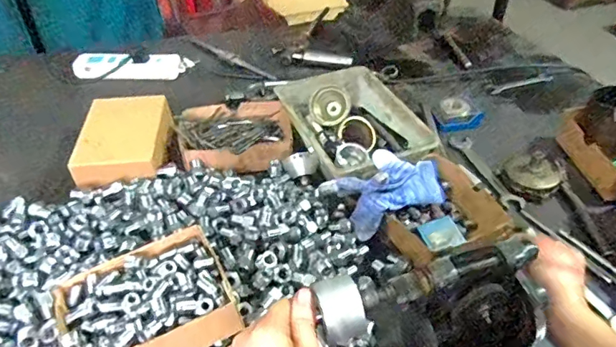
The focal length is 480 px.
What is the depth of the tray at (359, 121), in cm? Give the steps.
Opposite edges: (274, 88), (438, 146)
Real size ≈ 27.5 cm
Apparent size = sqrt((438 - 274)^2 + (146 - 88)^2) = 174 px
Depth = focal length * real size / apparent size = 480 * 27.5 / 174 = 75.9 cm
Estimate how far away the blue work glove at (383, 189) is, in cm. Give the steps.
Opposite edges: (319, 187), (446, 198)
Real size ≈ 16.7 cm
Apparent size = sqrt((446 - 319)^2 + (198 - 187)^2) = 127 px
Depth = focal length * real size / apparent size = 480 * 16.7 / 127 = 63.1 cm
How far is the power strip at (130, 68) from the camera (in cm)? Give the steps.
Opposite edges: (71, 66), (193, 66)
Real size ≈ 24.3 cm
Apparent size = 193 - 71 = 122 px
Depth = focal length * real size / apparent size = 480 * 24.3 / 122 = 95.6 cm
